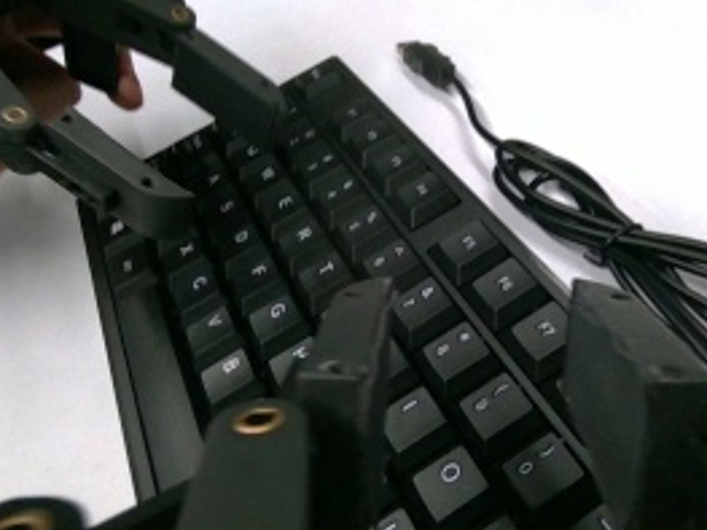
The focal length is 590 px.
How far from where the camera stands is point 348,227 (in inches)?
7.55

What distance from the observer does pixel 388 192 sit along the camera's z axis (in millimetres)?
200

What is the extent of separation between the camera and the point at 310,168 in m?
0.218

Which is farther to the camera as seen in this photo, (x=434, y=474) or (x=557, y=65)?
(x=557, y=65)

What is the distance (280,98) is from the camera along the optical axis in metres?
0.197

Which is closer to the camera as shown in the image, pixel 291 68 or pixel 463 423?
pixel 463 423

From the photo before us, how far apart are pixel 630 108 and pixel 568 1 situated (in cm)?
8.9

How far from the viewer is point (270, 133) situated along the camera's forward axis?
8.07 inches

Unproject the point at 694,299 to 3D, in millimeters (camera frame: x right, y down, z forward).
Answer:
(95, 10, 153)

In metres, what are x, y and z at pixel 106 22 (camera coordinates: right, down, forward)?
(-0.081, -0.080, 0.205)

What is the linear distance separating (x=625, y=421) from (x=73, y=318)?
21.5 cm

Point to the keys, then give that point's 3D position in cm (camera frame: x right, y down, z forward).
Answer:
(509,286), at (4.3, 0.6, 15.7)

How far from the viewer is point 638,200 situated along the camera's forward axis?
19.0 cm

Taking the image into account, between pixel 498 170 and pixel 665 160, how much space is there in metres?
0.059

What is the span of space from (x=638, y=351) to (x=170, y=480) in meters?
0.127

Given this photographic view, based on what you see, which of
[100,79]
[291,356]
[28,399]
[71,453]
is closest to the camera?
[291,356]

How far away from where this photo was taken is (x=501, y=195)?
210 mm

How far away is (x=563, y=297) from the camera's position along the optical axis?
0.152 metres
